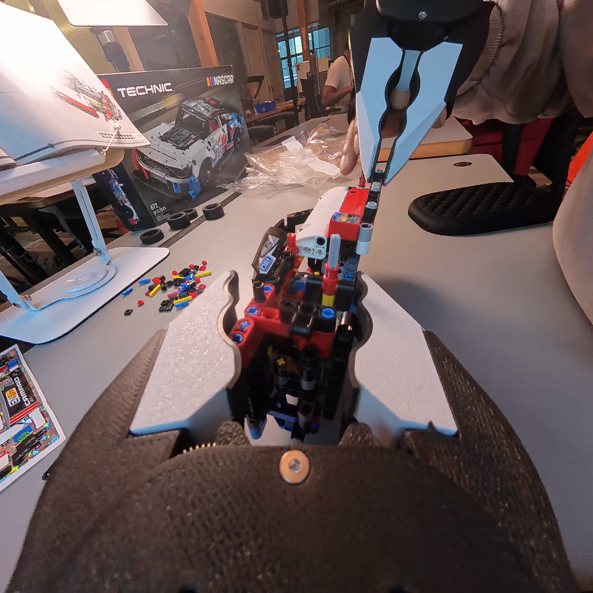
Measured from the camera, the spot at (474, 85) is 25.5 cm away.
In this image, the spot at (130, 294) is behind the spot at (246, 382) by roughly 24.9 cm.
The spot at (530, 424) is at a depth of 15.7 cm.
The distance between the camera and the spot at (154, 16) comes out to 50.1 cm.
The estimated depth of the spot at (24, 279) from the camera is 189.8 cm.
